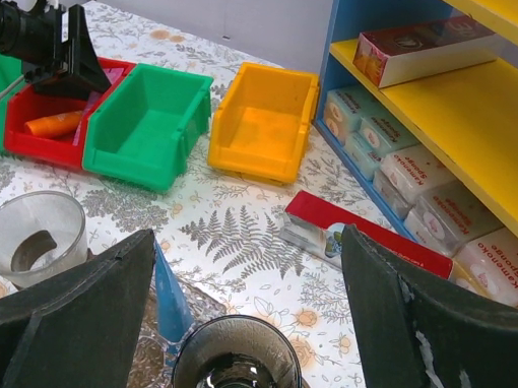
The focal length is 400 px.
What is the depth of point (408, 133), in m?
0.522
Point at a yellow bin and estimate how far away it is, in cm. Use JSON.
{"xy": [261, 123], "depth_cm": 63.0}
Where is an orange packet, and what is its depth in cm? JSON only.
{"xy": [51, 126], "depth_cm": 55.2}
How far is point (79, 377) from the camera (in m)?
0.085
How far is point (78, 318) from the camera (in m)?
0.085
